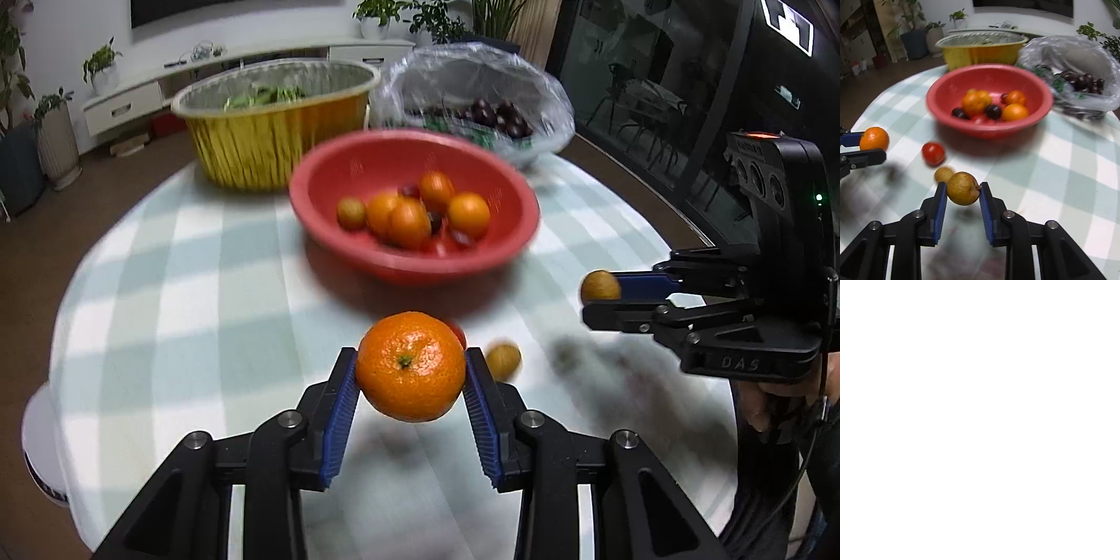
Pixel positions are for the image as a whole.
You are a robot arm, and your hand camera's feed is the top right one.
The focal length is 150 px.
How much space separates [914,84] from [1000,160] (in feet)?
1.113

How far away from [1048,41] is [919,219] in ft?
1.273

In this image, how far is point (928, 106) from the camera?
19.1 centimetres

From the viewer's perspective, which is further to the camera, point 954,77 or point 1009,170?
point 954,77

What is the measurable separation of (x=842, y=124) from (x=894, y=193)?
1.782m

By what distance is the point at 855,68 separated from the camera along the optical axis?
7.646 ft

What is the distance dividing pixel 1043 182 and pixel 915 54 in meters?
2.588

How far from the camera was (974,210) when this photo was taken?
15.0cm

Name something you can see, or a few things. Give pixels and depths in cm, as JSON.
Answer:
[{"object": "table", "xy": [1070, 175], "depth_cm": 16.9}, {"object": "red bowl", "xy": [986, 129], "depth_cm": 14.9}, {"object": "small brown fruit", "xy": [963, 188], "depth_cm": 10.7}]

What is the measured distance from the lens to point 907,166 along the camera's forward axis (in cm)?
19.4

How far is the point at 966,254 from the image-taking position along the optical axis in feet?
0.382

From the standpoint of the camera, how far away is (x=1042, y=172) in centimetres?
17.6

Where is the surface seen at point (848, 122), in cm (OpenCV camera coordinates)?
(-143.7, -23.1, 115.5)

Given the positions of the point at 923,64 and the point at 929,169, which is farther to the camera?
the point at 923,64

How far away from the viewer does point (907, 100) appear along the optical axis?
0.314m

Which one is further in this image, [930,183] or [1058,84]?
[1058,84]

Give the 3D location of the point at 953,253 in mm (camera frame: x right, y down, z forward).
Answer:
(-23, 116, 117)

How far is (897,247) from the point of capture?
46mm
